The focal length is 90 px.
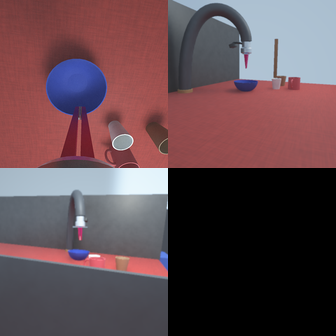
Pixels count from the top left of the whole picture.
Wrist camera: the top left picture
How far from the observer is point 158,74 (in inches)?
12.36

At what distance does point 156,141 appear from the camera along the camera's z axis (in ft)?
1.05

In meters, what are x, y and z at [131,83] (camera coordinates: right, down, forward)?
(0.169, -0.002, 0.319)

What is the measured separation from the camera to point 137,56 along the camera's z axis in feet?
0.95

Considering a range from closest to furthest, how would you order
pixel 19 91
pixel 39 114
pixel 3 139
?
pixel 19 91
pixel 39 114
pixel 3 139

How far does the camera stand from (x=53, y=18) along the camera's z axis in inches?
9.69

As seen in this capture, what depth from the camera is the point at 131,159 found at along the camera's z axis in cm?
32.8

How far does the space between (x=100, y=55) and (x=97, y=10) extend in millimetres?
121

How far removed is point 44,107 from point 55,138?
155 millimetres

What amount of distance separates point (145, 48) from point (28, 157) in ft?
2.11

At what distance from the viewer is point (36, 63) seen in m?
0.28

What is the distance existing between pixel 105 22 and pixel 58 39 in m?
0.14

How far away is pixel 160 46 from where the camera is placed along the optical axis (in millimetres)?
285

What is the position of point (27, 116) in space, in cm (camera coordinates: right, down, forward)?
(-21.4, 12.5, 33.9)

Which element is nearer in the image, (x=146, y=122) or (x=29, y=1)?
(x=29, y=1)

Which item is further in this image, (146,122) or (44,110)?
(146,122)

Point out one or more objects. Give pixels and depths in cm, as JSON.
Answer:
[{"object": "cup", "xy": [121, 139], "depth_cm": 33.8}, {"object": "mug", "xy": [121, 158], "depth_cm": 33.6}, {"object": "bowl", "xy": [76, 86], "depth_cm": 30.7}]

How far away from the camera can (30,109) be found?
330 millimetres
